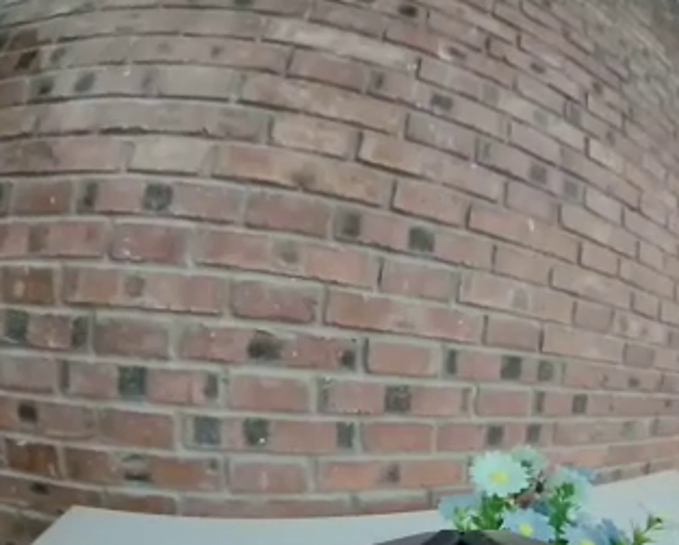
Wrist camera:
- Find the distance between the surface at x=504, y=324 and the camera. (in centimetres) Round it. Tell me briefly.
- The distance between the lens and the surface at x=504, y=324 is 47 cm.
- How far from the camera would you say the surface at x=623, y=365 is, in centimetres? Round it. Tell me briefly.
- The range from the camera to the surface at x=623, y=365 is 49 cm.
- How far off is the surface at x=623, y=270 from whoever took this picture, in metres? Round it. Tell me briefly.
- The surface at x=623, y=270 sits 0.52 m from the camera.
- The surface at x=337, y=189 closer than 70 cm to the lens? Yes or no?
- yes
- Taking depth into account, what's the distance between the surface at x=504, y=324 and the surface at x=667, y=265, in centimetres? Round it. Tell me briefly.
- Measured in 3D, the distance from the surface at x=504, y=324 to the surface at x=667, y=265 is 52 cm.
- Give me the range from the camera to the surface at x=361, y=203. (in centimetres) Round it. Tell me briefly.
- From where the picture was taken, the surface at x=361, y=203 is about 48 cm away.
